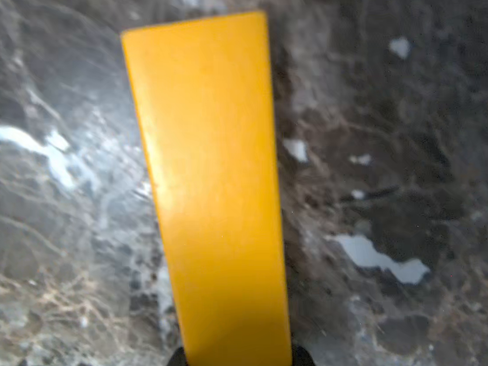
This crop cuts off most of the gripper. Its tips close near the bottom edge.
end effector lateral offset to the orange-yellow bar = Left: 0.006 meters.
